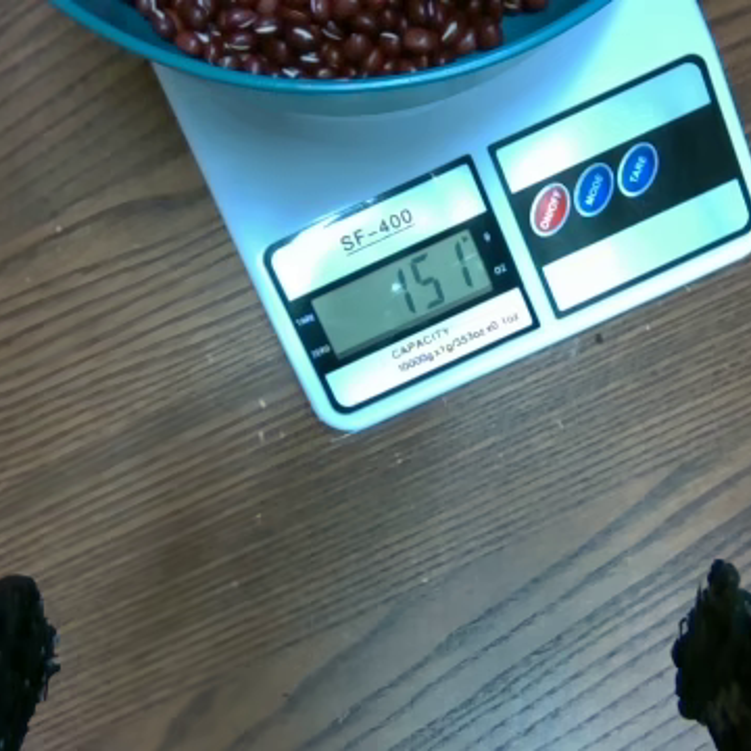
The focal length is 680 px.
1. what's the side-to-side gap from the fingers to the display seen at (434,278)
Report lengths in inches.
right by 0.7 inches
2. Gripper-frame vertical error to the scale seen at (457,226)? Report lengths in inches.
up by 0.9 inches
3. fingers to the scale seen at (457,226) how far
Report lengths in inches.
5.3 inches
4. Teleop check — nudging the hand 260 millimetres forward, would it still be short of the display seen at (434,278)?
no
